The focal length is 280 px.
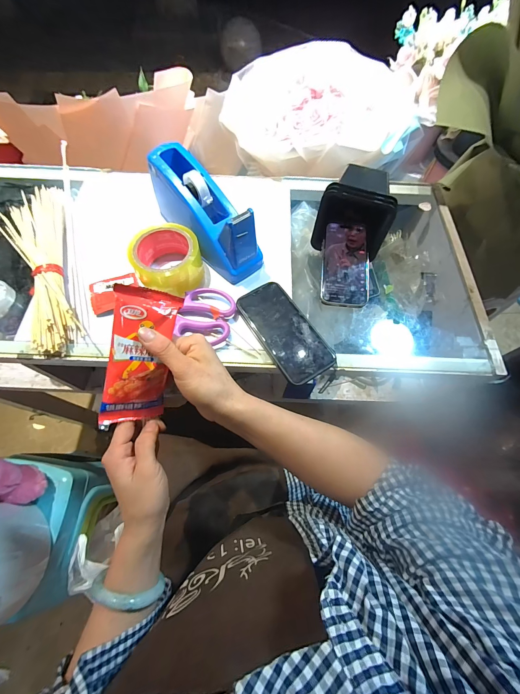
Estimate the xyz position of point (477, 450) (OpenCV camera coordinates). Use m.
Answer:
(0.674, 0.320, 0.861)

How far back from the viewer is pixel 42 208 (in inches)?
18.72

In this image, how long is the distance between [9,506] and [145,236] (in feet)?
1.867

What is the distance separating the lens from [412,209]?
58.2cm

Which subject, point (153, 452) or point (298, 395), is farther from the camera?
point (298, 395)

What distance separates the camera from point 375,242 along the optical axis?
0.430 meters

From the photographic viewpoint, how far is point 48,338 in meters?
0.374

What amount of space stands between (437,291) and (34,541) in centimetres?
89.7

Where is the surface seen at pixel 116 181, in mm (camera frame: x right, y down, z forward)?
(-295, -338, 570)

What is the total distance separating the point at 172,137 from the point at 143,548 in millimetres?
980

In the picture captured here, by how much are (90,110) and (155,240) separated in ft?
1.516

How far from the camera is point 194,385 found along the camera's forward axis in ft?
0.856

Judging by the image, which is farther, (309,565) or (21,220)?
(21,220)

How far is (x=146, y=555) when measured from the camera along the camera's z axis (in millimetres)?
278

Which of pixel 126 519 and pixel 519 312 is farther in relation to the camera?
pixel 519 312

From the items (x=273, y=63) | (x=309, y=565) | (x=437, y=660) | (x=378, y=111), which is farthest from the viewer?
(x=273, y=63)

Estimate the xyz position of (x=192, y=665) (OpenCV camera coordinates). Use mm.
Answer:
(-47, 222, 195)

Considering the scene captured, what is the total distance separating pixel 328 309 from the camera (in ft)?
1.553

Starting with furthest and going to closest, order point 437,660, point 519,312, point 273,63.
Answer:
point 519,312 > point 273,63 > point 437,660

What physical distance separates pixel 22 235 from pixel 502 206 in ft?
2.852

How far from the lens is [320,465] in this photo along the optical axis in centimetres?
28.9

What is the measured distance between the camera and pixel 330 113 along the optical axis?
2.249 ft

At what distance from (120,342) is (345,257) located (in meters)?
0.350
